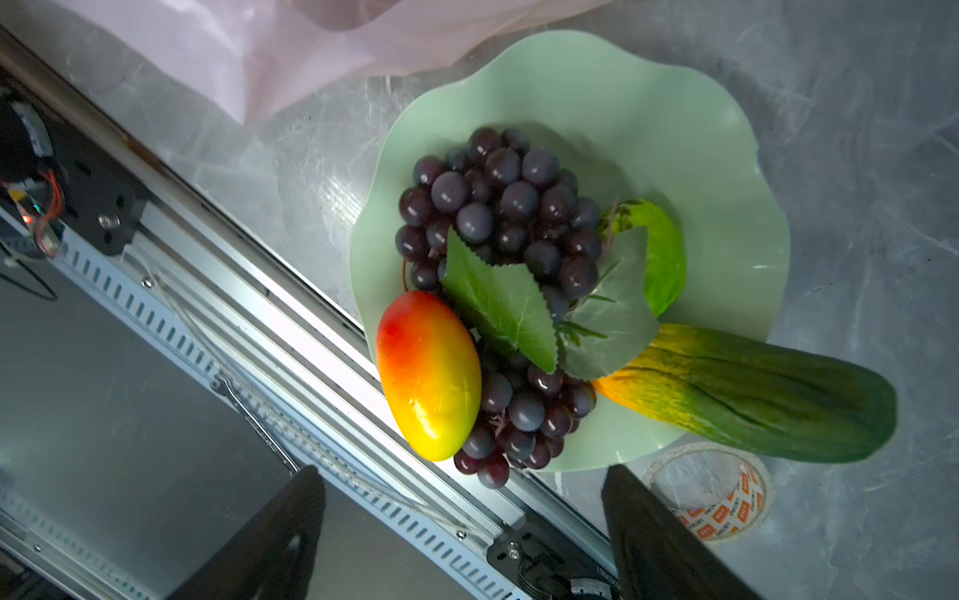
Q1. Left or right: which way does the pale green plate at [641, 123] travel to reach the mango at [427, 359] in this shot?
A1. left

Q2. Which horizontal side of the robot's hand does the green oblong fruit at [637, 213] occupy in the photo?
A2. right

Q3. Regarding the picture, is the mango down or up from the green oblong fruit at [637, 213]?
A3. down

